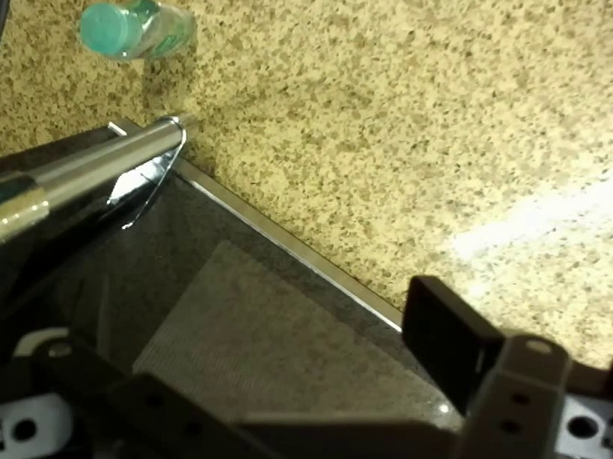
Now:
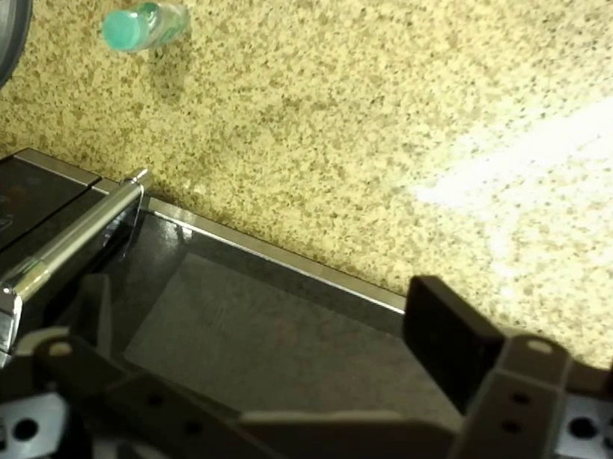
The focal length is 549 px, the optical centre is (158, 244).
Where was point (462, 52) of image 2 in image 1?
[533, 94]
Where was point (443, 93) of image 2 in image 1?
[504, 142]
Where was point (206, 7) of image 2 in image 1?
[218, 16]
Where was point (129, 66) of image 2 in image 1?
[119, 80]
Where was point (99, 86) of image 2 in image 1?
[81, 101]
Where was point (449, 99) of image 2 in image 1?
[511, 151]
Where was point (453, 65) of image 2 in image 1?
[520, 109]
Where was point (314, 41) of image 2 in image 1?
[347, 67]
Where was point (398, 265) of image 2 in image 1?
hidden
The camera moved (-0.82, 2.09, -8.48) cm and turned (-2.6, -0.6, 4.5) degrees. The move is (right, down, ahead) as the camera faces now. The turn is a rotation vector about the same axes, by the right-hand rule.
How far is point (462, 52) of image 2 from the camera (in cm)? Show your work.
Same point in image 1: (533, 94)
Lens distortion: small
With the camera's turn undone = (533, 94) rotated by (2.6, 0.6, -4.5) degrees = (533, 36)
Shift in x = 533 - 462 = 71 px
Pixels from centre = 533 - 158 = 375 px
Depth = (focal length * move right - pixels from centre * move ahead) / shift = (549 * (-0.82) - 375 * (-8.48)) / 71 = (-450.18 - (-3180)) / 71 = 2729.82 / 71 = 38.4 cm
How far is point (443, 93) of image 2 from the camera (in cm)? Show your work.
Same point in image 1: (504, 142)
Lens distortion: small
With the camera's turn undone = (504, 142) rotated by (2.6, 0.6, -4.5) degrees = (506, 88)
Shift in x = 506 - 443 = 63 px
Pixels from centre = 506 - 158 = 348 px
Depth = (focal length * move right - pixels from centre * move ahead) / shift = (549 * (-0.82) - 348 * (-8.48)) / 63 = (-450.18 - (-2951.04)) / 63 = 2500.86 / 63 = 39.7 cm
